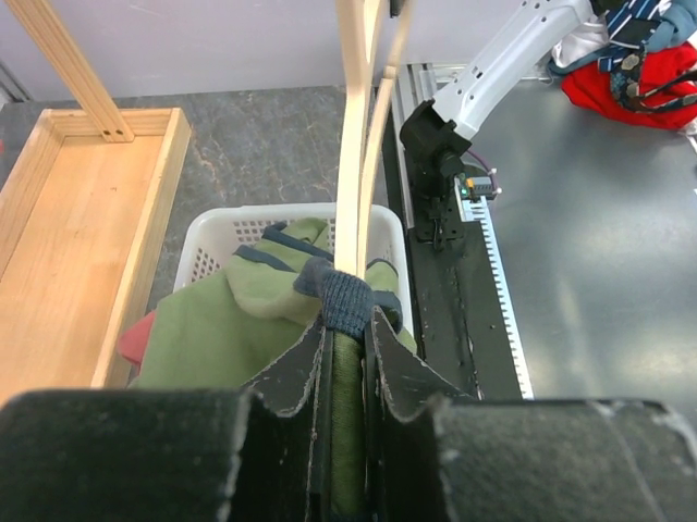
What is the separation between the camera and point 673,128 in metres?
0.741

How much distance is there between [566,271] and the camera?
24.05 inches

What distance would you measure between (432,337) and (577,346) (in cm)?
19.0

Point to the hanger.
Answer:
[351, 163]

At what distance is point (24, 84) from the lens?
2.698 feet

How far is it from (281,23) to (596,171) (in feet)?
1.948

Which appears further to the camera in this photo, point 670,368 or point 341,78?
point 341,78

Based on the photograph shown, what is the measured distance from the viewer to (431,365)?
546 mm

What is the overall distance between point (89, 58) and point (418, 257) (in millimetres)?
712

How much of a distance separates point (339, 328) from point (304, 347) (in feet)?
0.048

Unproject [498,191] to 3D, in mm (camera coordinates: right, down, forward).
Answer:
(225, -111, 669)

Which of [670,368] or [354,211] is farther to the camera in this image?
[670,368]

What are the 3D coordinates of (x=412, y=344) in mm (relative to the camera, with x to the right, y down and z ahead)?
(54, 78, 406)

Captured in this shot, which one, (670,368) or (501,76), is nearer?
(501,76)

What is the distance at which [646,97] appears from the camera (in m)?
0.706

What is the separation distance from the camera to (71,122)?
72.0cm

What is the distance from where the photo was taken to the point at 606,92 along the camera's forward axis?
746 millimetres

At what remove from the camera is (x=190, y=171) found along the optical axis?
711 millimetres
